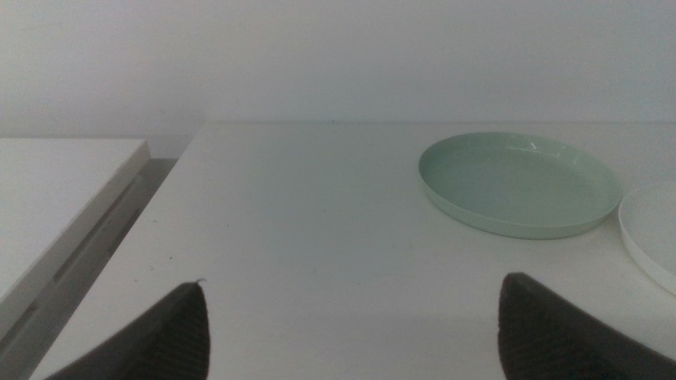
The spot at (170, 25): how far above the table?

about 12.1 cm

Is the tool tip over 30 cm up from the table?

nope

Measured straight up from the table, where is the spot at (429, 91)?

about 4.1 cm

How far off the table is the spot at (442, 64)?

about 7.4 cm

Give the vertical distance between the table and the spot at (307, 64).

about 7.4 cm

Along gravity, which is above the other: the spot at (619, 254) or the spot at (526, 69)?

the spot at (526, 69)

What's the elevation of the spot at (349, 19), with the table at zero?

about 12.7 cm

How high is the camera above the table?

about 24.5 cm

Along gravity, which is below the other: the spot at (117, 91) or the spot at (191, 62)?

the spot at (117, 91)

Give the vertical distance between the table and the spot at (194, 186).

about 0.0 cm

